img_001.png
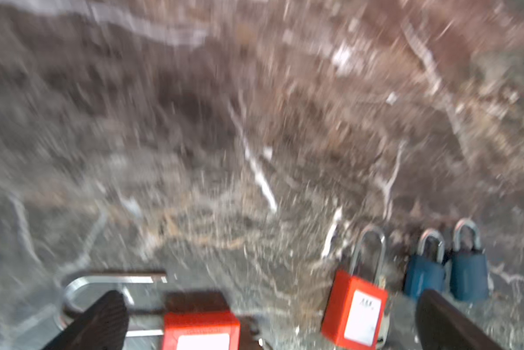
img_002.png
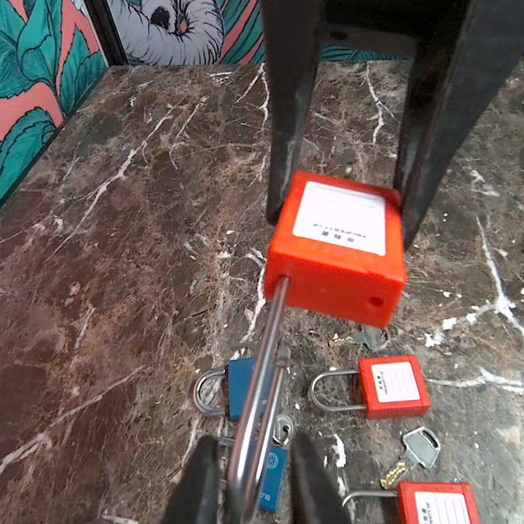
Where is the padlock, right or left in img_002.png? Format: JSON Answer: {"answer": "right"}
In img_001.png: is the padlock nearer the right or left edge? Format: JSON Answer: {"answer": "right"}
